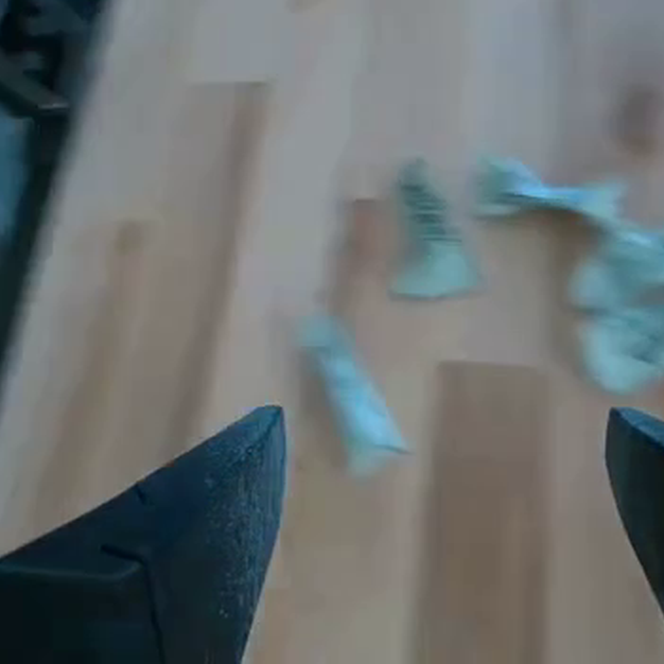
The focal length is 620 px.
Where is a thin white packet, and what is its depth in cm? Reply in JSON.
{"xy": [375, 445], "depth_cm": 21.9}
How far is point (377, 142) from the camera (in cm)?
25.6
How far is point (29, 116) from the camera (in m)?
0.281
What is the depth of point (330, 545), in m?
0.217
